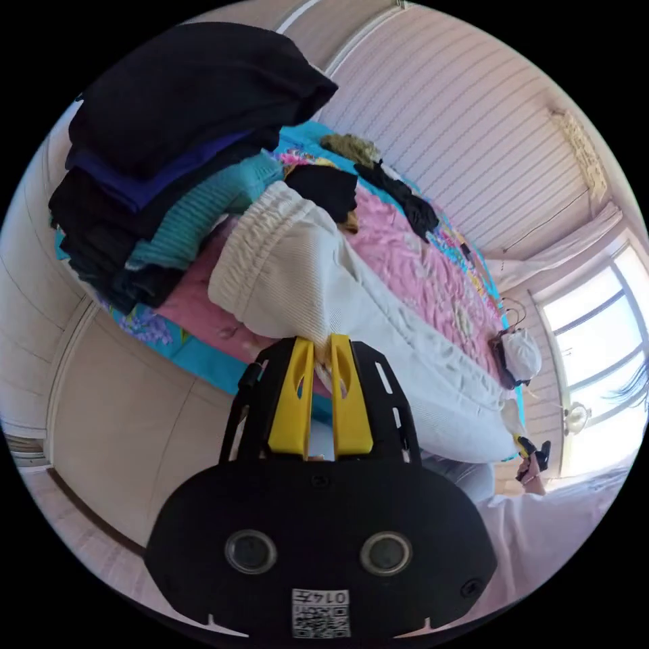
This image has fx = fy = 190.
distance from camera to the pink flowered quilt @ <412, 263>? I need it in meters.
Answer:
It's roughly 0.653 meters from the lens.
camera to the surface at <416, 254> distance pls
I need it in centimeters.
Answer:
Depth: 70.7 centimeters.
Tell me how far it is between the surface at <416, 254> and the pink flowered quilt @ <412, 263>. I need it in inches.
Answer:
Estimated: 3.8 inches.
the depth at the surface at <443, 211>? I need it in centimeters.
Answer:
Depth: 160.2 centimeters.
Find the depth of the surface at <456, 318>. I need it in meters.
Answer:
I'd estimate 0.700 meters.
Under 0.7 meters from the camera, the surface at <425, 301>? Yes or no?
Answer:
Yes.
